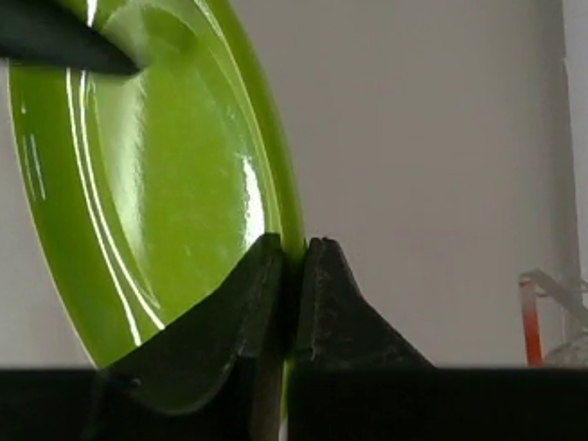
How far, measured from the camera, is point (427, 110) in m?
0.69

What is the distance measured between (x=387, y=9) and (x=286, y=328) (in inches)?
22.69

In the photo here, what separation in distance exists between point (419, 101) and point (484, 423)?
0.67 metres

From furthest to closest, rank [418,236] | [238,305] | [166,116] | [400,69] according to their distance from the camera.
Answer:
[418,236] > [400,69] > [166,116] > [238,305]

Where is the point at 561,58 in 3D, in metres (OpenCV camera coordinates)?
(0.266, -0.160, 0.680)

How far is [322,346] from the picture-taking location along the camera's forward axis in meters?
0.09

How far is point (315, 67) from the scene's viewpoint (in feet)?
2.18

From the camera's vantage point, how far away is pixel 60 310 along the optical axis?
2.367 feet

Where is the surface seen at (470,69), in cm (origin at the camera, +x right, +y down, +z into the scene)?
(17.3, -14.8, 67.7)

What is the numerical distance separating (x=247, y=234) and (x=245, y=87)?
0.199 feet

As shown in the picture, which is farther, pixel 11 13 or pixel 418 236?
pixel 418 236

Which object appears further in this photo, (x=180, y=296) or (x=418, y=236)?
(x=418, y=236)

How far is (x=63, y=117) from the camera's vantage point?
246mm

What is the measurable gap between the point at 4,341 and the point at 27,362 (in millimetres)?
32

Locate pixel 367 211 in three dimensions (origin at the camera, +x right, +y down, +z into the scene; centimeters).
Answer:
(7.5, -1.0, 71.6)

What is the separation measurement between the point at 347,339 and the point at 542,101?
66.5 cm

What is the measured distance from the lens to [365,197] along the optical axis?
71.1 centimetres

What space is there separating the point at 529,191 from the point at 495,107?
100mm

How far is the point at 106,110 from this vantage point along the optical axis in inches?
8.81

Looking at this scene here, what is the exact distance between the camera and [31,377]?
3.6 cm

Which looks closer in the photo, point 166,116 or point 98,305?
point 166,116

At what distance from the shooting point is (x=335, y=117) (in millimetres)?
682

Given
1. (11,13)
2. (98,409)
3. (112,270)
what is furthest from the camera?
(112,270)
